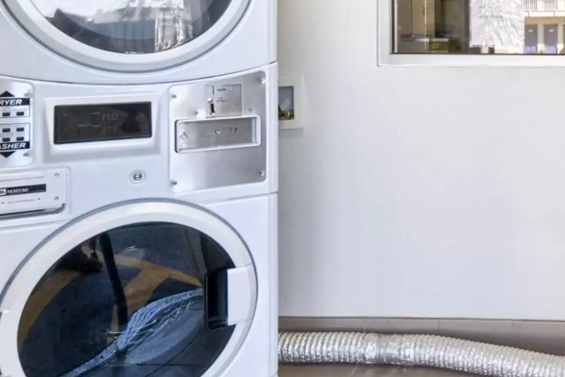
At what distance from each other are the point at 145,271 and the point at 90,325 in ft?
0.52

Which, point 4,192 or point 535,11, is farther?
point 535,11

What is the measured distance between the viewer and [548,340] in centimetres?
239

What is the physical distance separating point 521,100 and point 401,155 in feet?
1.51

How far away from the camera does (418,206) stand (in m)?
2.41

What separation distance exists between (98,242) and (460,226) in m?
1.34

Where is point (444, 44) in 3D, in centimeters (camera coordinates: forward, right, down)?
(235, 58, -51)

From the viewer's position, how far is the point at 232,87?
5.17 feet

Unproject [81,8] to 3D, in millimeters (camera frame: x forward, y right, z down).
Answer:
(1435, -418, -379)

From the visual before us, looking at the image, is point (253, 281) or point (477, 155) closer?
point (253, 281)

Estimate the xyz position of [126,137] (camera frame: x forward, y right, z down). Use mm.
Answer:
(1508, -335, -114)

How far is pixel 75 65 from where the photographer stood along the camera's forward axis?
1.44 meters

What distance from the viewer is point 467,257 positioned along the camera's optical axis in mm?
2409

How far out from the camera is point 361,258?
2.48 metres

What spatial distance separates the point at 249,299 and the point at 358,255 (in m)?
0.90

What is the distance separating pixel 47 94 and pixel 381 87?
127 cm

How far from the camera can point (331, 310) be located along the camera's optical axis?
253 cm

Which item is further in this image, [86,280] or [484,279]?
[484,279]

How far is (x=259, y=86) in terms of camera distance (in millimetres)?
1608

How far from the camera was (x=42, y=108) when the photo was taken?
4.70 feet

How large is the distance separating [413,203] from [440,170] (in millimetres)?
153
